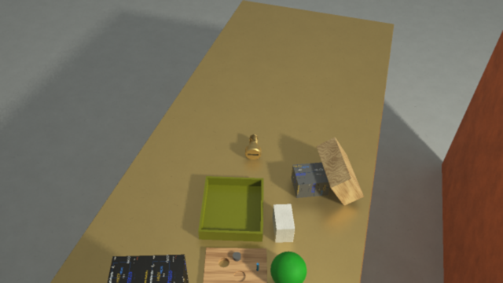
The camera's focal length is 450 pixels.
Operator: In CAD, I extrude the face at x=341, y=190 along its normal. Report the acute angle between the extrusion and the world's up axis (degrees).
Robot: Roughly 90 deg
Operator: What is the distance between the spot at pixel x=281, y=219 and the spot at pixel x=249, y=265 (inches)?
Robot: Roughly 4 in
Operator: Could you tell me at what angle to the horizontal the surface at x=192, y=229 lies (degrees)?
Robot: Roughly 0 deg
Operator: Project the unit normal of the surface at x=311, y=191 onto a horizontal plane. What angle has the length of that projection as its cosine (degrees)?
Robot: Roughly 0 deg
